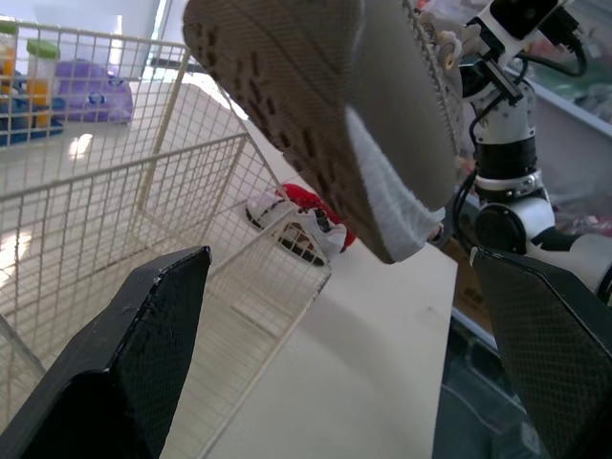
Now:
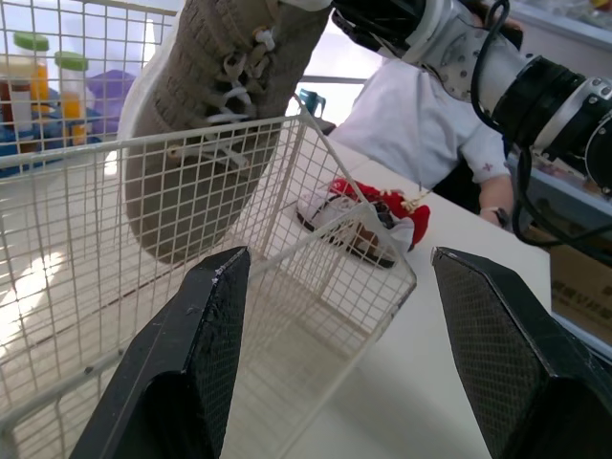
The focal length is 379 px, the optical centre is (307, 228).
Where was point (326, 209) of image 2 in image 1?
[272, 211]
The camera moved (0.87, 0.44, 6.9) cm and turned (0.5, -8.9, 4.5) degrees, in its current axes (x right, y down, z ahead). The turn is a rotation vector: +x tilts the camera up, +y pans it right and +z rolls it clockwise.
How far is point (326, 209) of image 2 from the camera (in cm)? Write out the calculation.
In image 1: (272, 211)
Lens distortion: small
With the camera's turn undone = (272, 211) rotated by (-0.5, 8.9, -4.5) degrees = (330, 215)
Disparity in y = 215 − 209 = 6 px, too small to triangulate
Depth ≈ 49.7 cm
